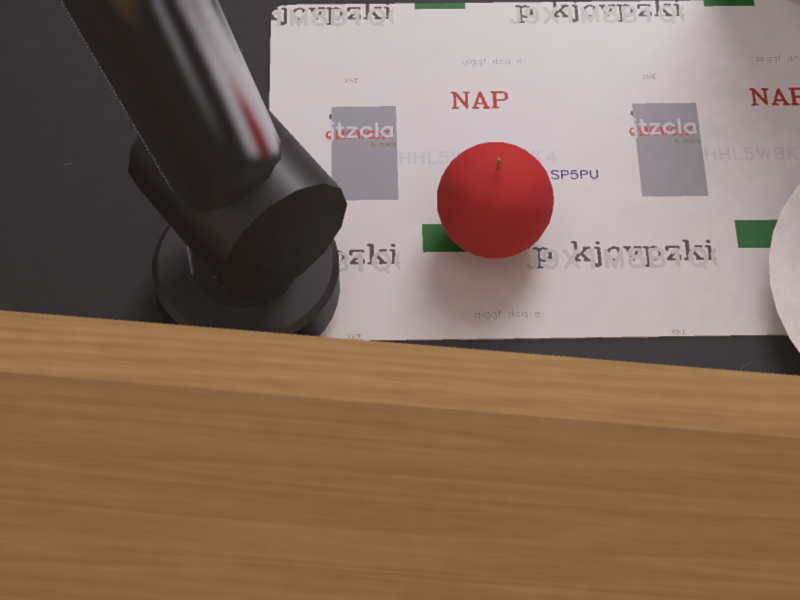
Say the depth of the spot at (533, 28). In mm, please. Number only.
=> 1319
Say the depth of the spot at (267, 183). In mm, please. Number only.
=> 1051
Say the depth of the spot at (418, 220). In mm, please. Number only.
=> 1231
Say the depth of the spot at (741, 322). In mm, please. Number only.
=> 1192
Say the depth of the spot at (308, 162). In mm, please. Number only.
=> 1076
Say the depth of the spot at (271, 255). In mm, please. Number only.
=> 1083
